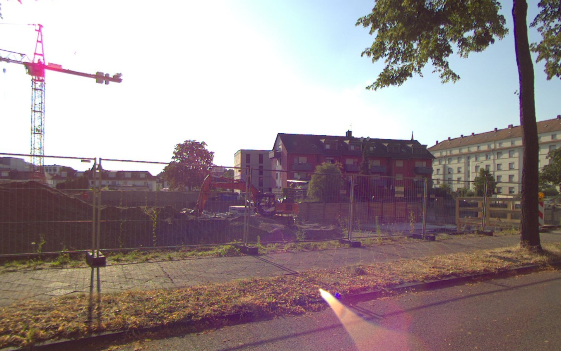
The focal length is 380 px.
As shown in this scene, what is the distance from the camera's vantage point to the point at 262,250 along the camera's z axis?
900 cm

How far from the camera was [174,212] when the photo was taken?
21121 mm

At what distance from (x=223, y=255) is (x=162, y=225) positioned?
1079 centimetres

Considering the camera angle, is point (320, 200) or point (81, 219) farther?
point (320, 200)

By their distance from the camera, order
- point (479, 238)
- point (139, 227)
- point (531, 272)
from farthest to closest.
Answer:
point (139, 227) → point (479, 238) → point (531, 272)

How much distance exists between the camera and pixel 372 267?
24.6 feet

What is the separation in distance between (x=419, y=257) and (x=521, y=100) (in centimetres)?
495

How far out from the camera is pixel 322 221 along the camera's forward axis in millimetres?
45492

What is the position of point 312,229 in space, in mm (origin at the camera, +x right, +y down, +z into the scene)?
(3018, 5088, 37277)

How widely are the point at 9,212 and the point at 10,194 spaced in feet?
3.30

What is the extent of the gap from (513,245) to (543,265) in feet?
4.18

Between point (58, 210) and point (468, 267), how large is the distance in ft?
48.6

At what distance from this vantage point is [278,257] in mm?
8238

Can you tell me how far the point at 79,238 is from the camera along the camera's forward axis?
47.4 ft

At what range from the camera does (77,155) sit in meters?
7.12

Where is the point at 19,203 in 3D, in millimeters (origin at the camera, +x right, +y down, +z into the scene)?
(-10096, 1014, 14082)

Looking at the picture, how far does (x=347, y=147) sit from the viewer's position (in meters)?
79.6

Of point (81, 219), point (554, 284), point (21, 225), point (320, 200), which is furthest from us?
point (320, 200)

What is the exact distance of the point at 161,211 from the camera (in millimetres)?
20417

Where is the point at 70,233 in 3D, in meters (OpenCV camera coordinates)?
(-8.27, 2.18, 14.43)

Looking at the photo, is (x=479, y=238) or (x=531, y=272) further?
(x=479, y=238)

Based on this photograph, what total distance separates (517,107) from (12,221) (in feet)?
54.2

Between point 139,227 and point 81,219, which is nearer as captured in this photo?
point 81,219
